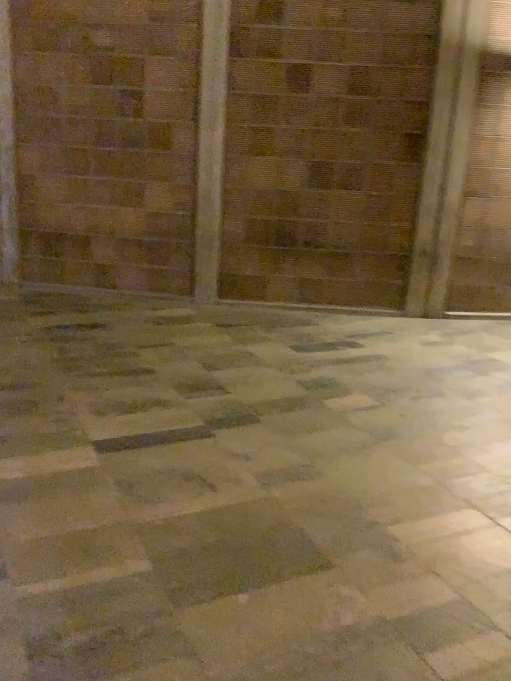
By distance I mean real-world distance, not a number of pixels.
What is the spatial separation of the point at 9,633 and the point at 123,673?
1.24 feet

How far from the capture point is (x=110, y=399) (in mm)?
3696

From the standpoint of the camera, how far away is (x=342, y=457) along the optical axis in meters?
3.14

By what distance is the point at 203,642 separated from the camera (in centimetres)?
194

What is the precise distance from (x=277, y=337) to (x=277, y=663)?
3.17 m

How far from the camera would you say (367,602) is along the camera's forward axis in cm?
215

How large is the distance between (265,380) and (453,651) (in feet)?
7.55

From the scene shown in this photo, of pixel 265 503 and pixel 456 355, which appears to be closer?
pixel 265 503

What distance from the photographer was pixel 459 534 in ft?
8.38

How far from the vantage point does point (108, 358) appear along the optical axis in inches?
170

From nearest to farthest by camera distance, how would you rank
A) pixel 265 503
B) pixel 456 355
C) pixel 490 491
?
pixel 265 503 → pixel 490 491 → pixel 456 355

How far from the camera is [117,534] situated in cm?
243

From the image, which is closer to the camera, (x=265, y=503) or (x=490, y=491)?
(x=265, y=503)

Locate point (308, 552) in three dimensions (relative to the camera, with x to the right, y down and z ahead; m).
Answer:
(0.19, 0.77, 2.39)

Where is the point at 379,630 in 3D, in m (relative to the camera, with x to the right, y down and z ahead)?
(0.38, 0.88, 2.03)

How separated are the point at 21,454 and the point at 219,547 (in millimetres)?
1136

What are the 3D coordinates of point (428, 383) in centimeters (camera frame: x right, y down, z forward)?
(110, 27, 419)

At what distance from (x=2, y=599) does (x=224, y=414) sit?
1.70m

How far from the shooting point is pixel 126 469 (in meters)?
2.92

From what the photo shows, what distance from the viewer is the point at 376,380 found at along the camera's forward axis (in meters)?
4.20

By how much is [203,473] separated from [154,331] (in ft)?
7.07

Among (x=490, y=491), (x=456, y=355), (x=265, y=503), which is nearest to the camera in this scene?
(x=265, y=503)
